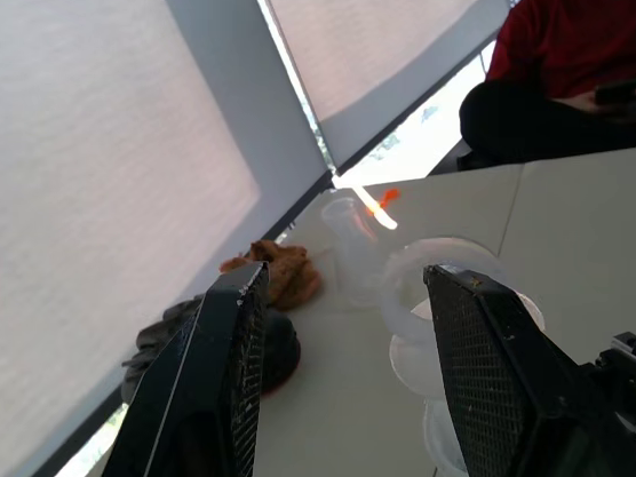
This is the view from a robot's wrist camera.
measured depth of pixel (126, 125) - 86.2cm
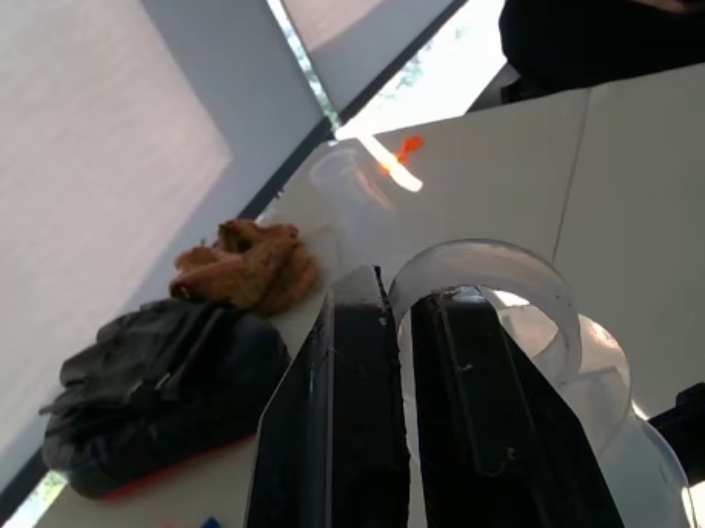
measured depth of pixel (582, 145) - 65.4cm
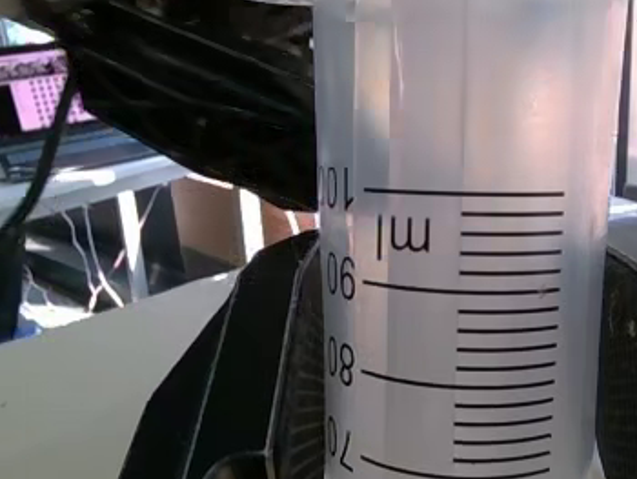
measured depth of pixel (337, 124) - 8.3cm
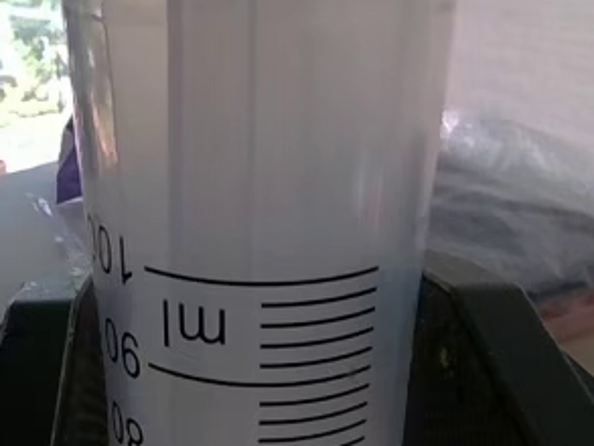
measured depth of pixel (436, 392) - 8.2cm
